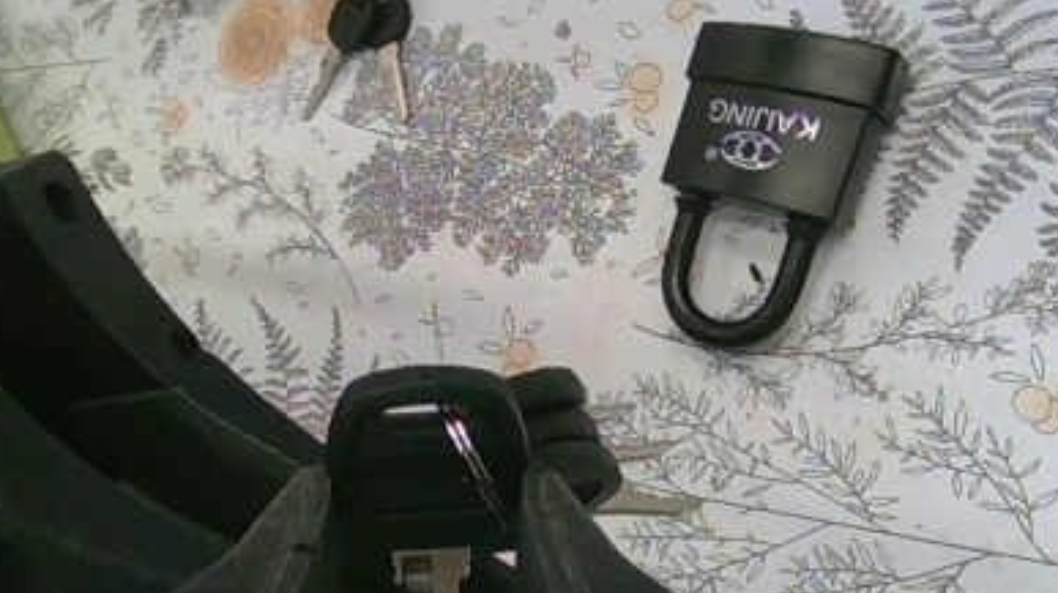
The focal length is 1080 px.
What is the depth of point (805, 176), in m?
0.284
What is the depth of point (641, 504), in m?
0.320
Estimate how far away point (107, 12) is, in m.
0.499
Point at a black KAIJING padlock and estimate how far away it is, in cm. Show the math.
Location: (788, 107)
Endpoints: (731, 347), (808, 33)
Size in the image = √((808 - 731)² + (347 - 33)²) = 323 px
Real size ≈ 8.6 cm
Depth = focal length × real size / size in the image = 1080 × 8.6 / 323 = 28.8 cm
